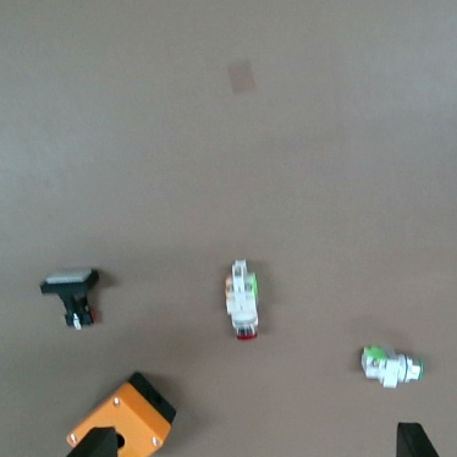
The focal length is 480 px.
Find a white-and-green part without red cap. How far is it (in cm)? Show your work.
Pixel: (390, 365)
Endpoints: (360, 361), (420, 377)
Size in pixels = sqrt((420 - 360)^2 + (377 - 361)^2) = 62 px
Physical size: about 7.0 cm
Distance from the camera = focal length * physical size / size in pixels = 480 * 7.0 / 62 = 54.2 cm
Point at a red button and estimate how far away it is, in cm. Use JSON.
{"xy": [247, 337], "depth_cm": 51.0}
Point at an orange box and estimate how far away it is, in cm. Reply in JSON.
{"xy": [130, 420], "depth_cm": 48.7}
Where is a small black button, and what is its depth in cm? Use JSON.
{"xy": [73, 292], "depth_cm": 49.7}
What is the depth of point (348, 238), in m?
0.52
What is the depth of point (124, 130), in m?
0.49
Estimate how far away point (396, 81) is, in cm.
48.4
